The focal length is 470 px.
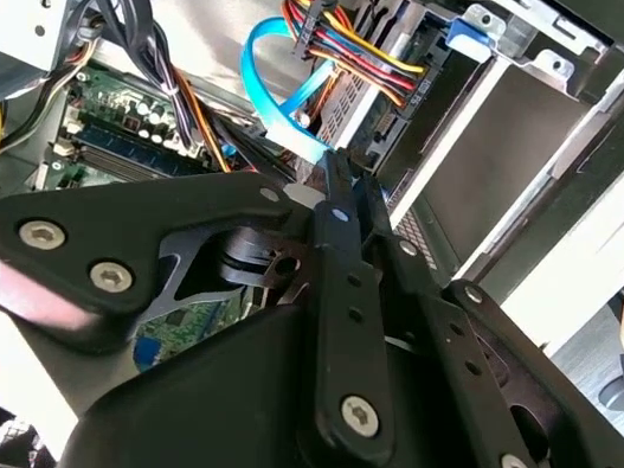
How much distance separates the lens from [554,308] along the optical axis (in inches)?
18.59

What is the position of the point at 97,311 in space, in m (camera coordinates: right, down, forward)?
(-0.030, 0.011, 0.066)

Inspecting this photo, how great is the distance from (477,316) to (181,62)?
286 mm

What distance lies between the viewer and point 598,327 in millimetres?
1661

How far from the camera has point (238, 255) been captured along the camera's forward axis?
0.358 ft

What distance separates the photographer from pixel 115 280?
71 mm

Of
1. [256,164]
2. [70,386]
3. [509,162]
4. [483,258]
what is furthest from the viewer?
[256,164]

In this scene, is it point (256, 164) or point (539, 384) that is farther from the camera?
point (256, 164)

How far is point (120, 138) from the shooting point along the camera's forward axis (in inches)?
12.84

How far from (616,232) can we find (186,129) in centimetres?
38.5

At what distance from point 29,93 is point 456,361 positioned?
0.346 meters

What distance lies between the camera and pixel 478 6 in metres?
0.168

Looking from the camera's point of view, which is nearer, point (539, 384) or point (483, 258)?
point (539, 384)

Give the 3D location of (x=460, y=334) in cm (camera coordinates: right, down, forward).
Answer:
(3.0, 2.0, 9.4)

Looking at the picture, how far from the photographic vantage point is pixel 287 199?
0.116m

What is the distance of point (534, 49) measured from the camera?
0.589ft

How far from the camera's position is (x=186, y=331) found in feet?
1.447

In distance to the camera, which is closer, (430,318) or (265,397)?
(265,397)

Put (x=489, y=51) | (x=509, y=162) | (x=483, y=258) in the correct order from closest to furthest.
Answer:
1. (x=489, y=51)
2. (x=483, y=258)
3. (x=509, y=162)

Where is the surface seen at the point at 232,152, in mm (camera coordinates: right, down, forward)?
(-52, -54, 307)

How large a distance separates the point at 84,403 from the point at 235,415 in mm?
20

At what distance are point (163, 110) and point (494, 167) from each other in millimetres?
221

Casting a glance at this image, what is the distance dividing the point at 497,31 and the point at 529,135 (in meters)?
0.084
